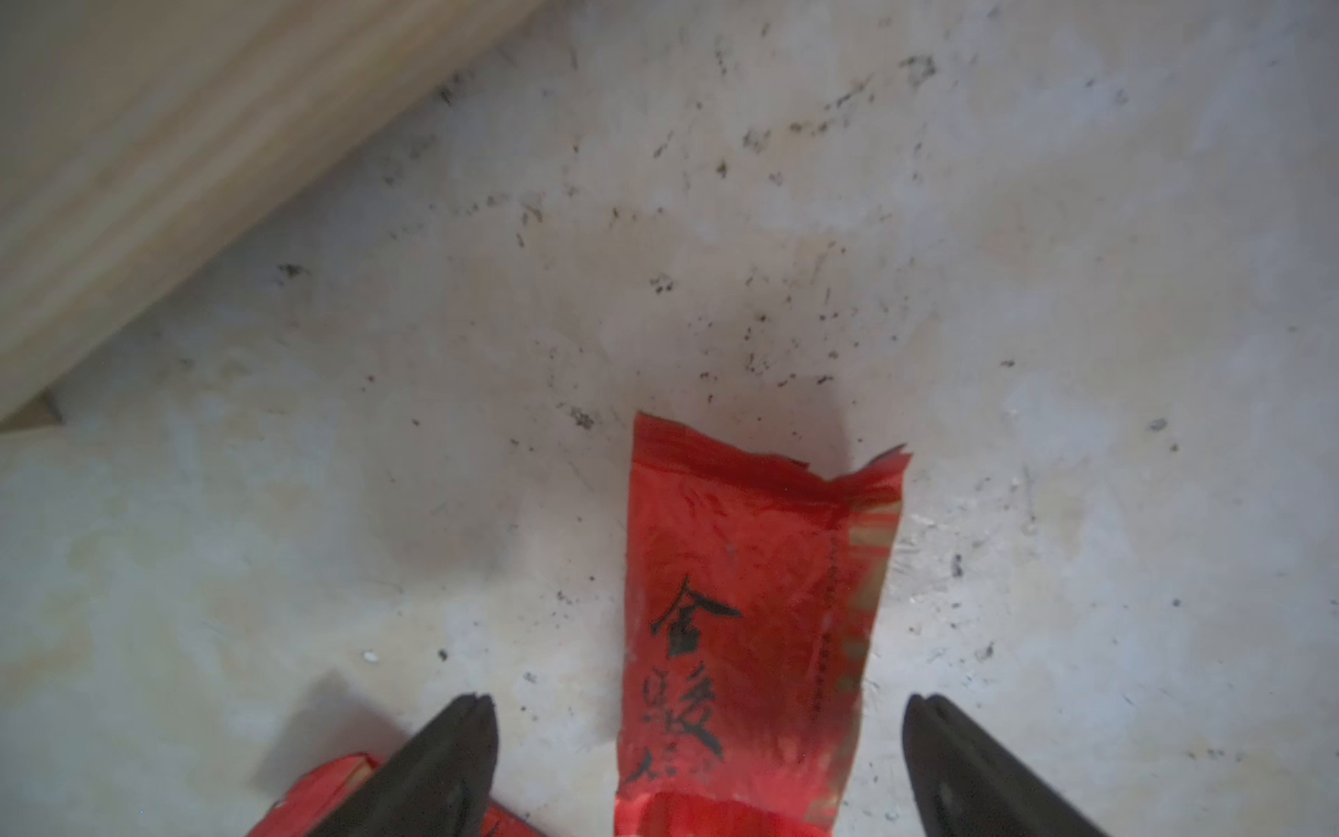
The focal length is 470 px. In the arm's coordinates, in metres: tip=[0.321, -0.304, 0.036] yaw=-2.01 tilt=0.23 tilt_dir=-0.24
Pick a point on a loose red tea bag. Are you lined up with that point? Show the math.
Loose red tea bag: at (754, 616)
Where the gripper would land: (686, 709)
Gap right in the image ≈ 0.012 m
Gap up in the image ≈ 0.026 m
Image right, in the arm's axes = (cos(yaw), sin(yaw)) = (cos(-2.01), sin(-2.01)) = (-0.425, -0.905)
Image up, in the arm's axes = (-sin(yaw), cos(yaw)) = (0.905, -0.425)
Move = gap right * image right + gap up * image up = 0.012 * (-0.425, -0.905) + 0.026 * (0.905, -0.425) = (0.018, -0.022) m
Goal = tip + move = (0.321, -0.304) + (0.018, -0.022) = (0.339, -0.326) m
Length of the move = sqrt(0.018^2 + (-0.022)^2) = 0.028 m
Lined up (within 0.02 m)? 0.028 >= 0.02, so no
